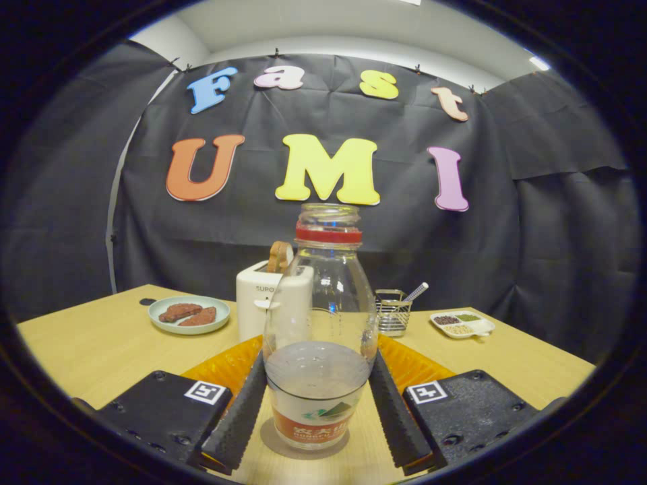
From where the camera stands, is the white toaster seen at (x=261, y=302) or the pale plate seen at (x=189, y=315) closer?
The white toaster.

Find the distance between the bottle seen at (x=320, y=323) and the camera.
~9.0 centimetres.

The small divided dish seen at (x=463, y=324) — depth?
~45.9 centimetres.

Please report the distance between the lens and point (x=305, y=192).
~69.0 centimetres.

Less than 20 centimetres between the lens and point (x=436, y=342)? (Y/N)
N.

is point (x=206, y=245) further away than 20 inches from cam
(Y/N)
Y.

